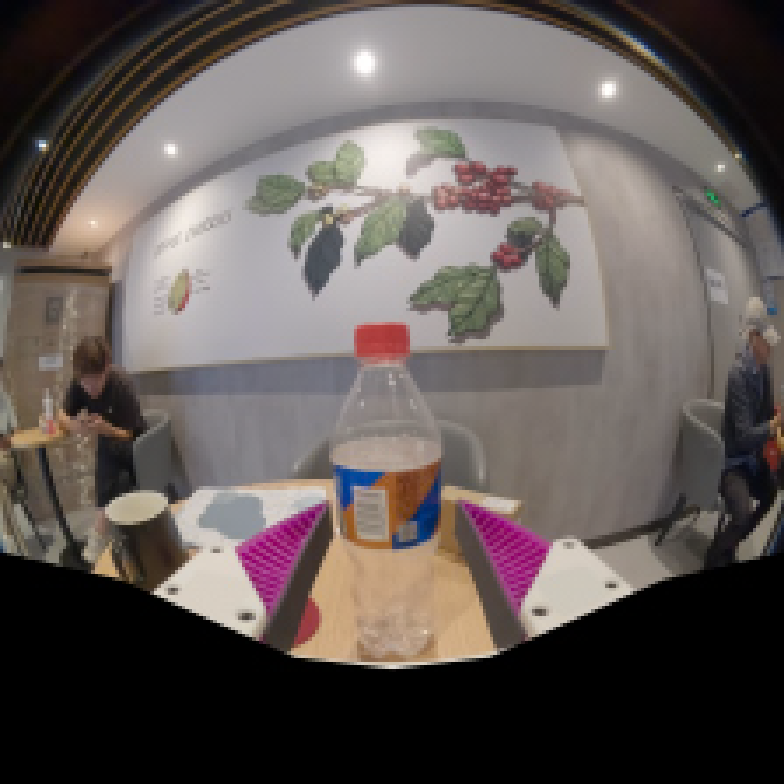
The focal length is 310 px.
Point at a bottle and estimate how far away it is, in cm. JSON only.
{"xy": [386, 446], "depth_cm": 14.7}
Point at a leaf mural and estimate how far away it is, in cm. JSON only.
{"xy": [383, 225], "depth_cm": 118.1}
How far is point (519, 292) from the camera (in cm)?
112.6
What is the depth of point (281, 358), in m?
1.350
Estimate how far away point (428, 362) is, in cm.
125.7
